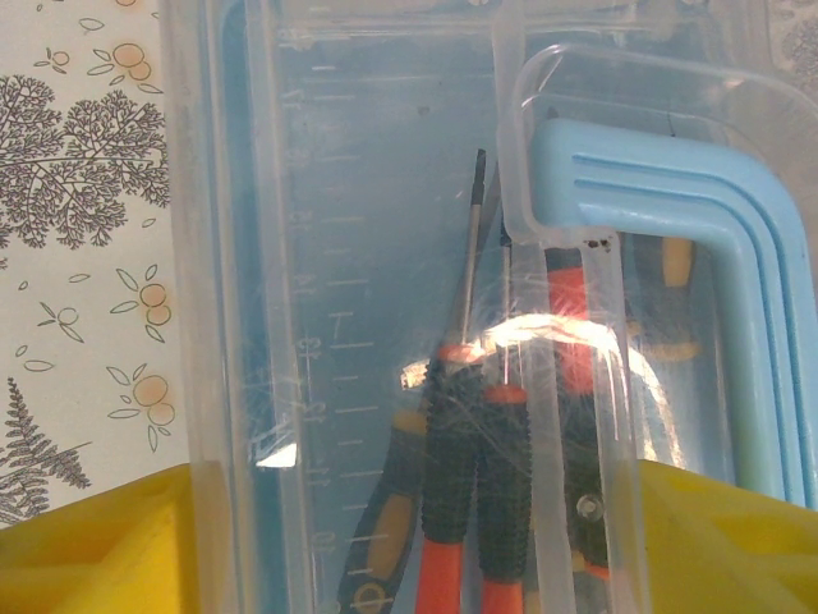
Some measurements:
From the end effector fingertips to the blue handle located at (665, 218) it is 0.070 metres.
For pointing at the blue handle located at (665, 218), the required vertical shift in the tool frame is up.
